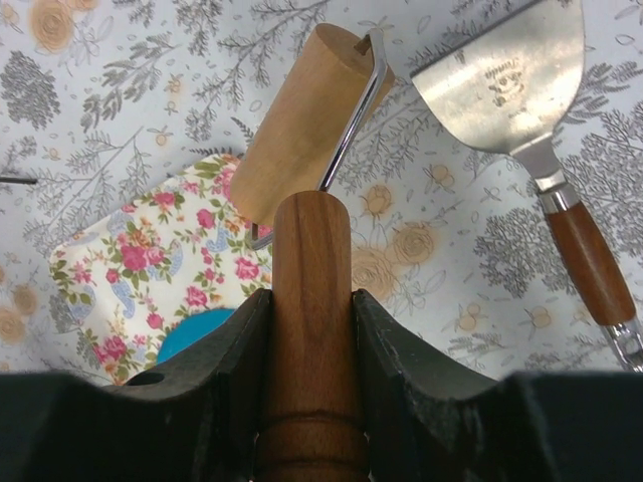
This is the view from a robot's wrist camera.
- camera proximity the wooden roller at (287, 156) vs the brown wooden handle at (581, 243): the wooden roller
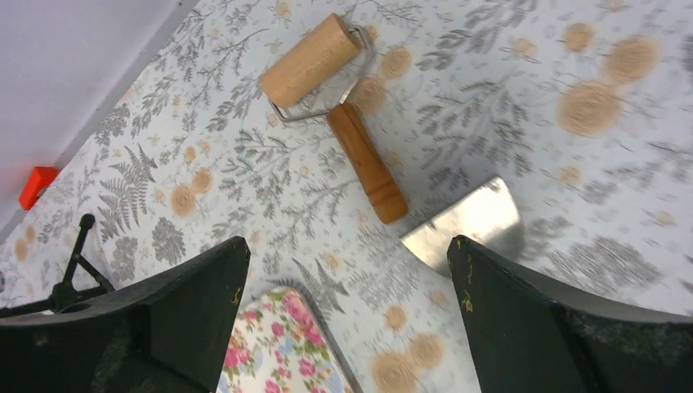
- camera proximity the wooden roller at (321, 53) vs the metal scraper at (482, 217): the metal scraper
